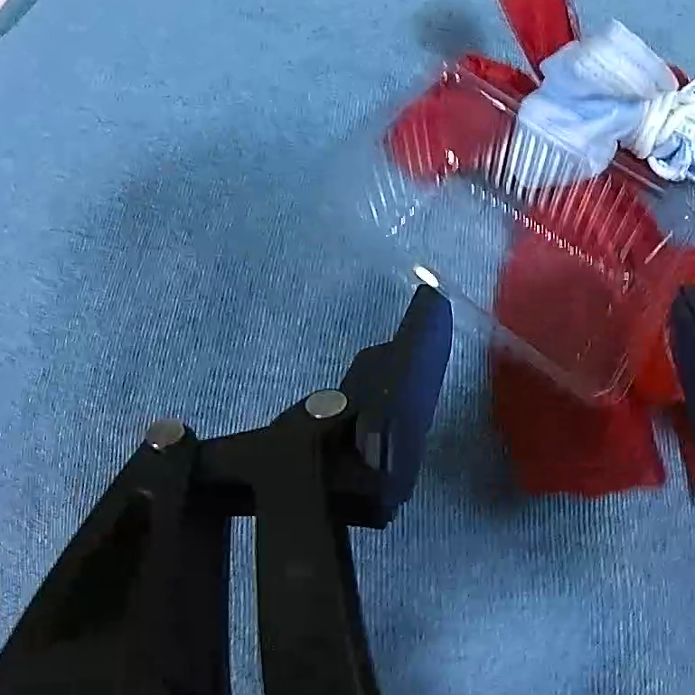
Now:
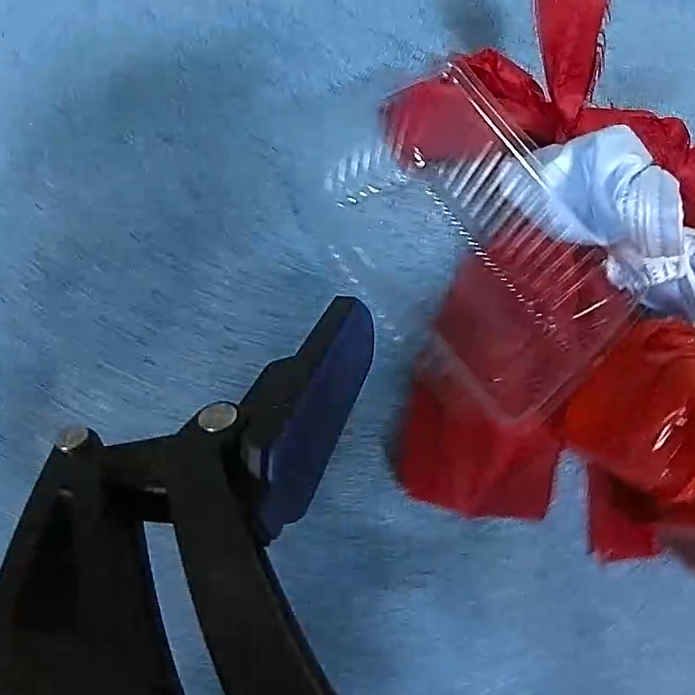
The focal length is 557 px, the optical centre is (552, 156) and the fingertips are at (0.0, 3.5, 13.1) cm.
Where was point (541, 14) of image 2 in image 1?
[506, 5]
